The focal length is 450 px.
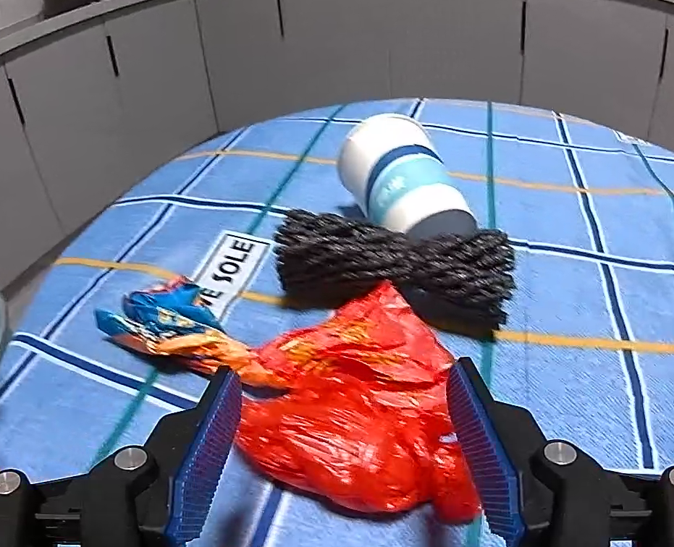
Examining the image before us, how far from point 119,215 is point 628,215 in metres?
0.395

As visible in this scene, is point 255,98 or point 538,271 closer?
point 538,271

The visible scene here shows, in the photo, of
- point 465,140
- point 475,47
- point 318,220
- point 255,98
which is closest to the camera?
point 318,220

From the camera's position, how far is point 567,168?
339 millimetres

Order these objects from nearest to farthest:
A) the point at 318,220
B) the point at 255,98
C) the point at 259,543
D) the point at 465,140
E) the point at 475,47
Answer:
the point at 259,543, the point at 318,220, the point at 465,140, the point at 475,47, the point at 255,98

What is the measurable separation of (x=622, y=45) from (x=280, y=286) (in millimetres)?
1263

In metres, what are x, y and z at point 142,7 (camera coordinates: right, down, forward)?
(-0.700, -0.944, 1.283)

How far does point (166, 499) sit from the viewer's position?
67mm

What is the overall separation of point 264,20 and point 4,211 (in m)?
1.104

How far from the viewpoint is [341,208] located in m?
0.312

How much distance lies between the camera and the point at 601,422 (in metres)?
0.168

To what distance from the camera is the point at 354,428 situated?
0.500 feet

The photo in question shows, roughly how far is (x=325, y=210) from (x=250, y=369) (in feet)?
0.503

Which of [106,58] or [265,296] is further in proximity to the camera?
[106,58]

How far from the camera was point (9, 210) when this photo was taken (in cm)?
108.7

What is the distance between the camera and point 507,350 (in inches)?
8.27

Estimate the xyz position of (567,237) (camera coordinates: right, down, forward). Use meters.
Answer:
(0.155, -0.023, 0.274)

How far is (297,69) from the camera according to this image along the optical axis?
1.502 m

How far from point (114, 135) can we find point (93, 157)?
0.112 meters

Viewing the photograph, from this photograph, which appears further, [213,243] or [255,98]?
[255,98]

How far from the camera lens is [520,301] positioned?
0.774 ft

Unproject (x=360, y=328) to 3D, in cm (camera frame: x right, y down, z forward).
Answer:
(1.0, 2.3, 18.8)

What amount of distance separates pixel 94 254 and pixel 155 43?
1482 mm
